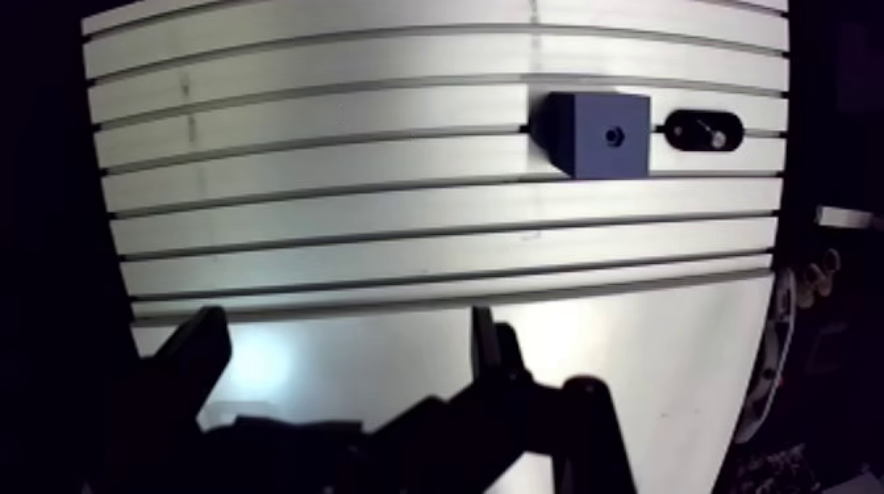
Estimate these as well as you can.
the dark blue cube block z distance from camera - 41 cm
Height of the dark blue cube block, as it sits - 7 cm
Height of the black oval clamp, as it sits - 5 cm
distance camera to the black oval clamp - 47 cm
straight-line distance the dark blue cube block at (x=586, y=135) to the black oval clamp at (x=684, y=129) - 15 cm
